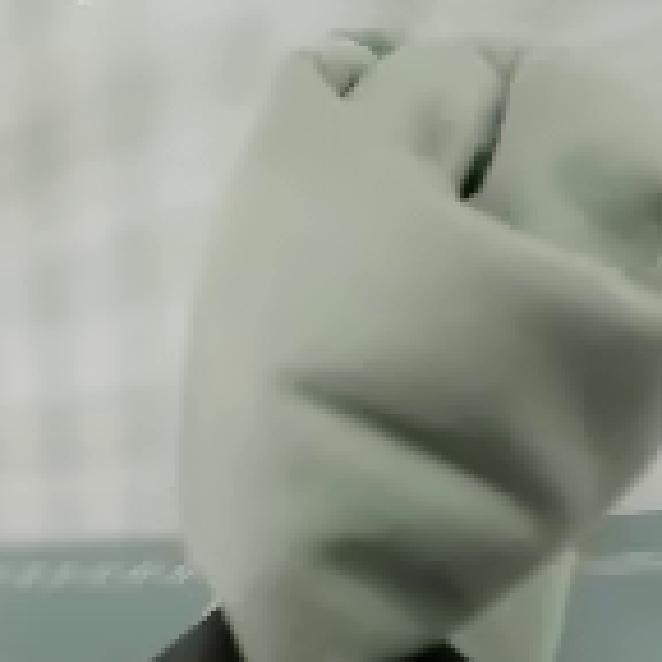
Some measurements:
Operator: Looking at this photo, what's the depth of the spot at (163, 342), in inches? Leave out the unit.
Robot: 21.8
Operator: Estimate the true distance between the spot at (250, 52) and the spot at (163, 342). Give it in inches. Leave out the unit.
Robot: 6.1
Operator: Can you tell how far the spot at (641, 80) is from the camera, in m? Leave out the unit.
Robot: 0.384
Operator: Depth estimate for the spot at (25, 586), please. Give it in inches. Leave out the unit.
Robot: 25.7
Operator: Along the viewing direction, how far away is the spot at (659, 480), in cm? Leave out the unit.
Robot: 38.7
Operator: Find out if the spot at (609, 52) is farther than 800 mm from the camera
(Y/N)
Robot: N
